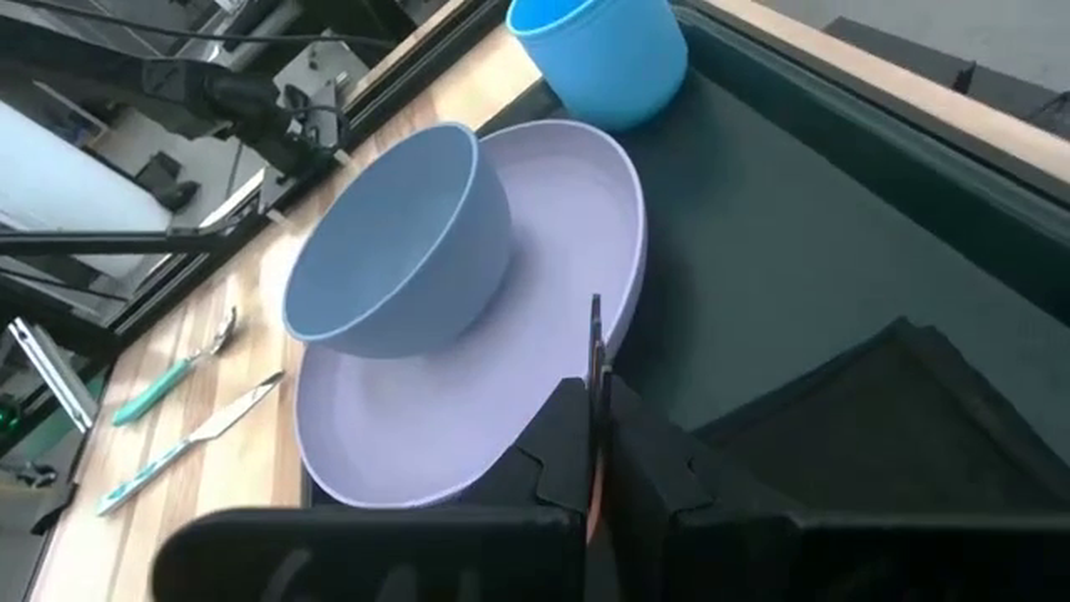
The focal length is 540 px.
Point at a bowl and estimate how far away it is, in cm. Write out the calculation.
Position in the image: (407, 301)
Opposite edges: (334, 348), (486, 159)
Size in pixels = sqrt((486 - 334)**2 + (348 - 159)**2) = 243 px
Actual size ~ 12.1 cm
Depth = focal length * actual size / size in pixels = 540 * 12.1 / 243 = 26.9 cm
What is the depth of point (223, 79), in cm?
52.9
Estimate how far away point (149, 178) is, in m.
4.172
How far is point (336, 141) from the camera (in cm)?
59.3
